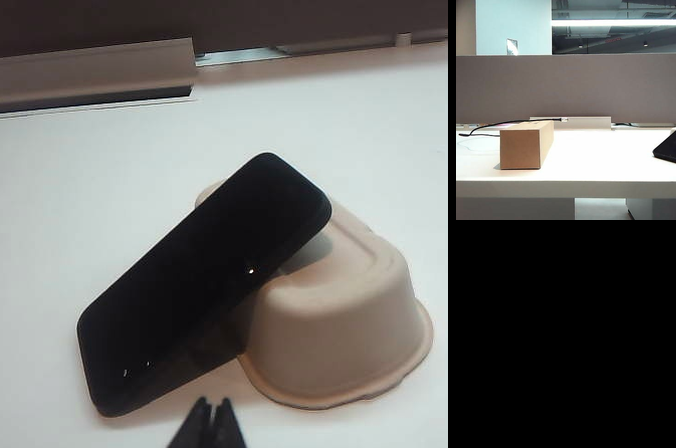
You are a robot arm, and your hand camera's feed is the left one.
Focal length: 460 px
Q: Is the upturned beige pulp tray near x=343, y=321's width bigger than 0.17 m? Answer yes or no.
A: No.
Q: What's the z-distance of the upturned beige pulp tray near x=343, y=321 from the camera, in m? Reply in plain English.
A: 0.222 m.
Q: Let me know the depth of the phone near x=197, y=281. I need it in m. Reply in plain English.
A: Its depth is about 0.248 m.
